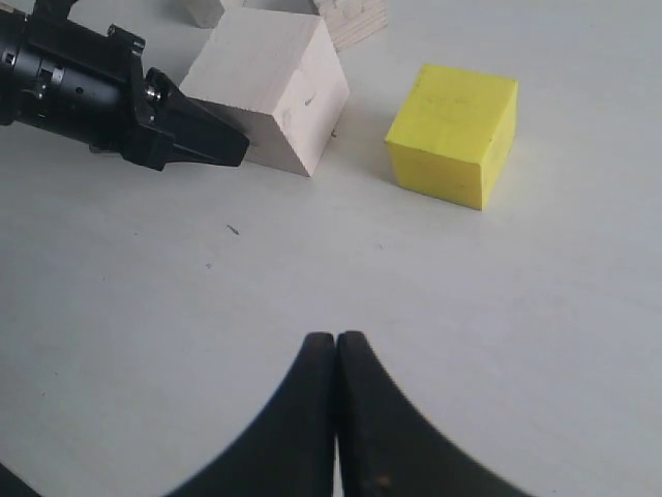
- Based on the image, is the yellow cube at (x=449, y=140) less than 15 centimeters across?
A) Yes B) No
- A
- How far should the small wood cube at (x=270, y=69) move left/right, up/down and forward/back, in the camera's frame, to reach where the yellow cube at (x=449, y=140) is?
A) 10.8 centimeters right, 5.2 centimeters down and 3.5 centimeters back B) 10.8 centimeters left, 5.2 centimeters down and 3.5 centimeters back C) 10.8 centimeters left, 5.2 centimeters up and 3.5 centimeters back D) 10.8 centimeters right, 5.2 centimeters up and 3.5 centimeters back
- A
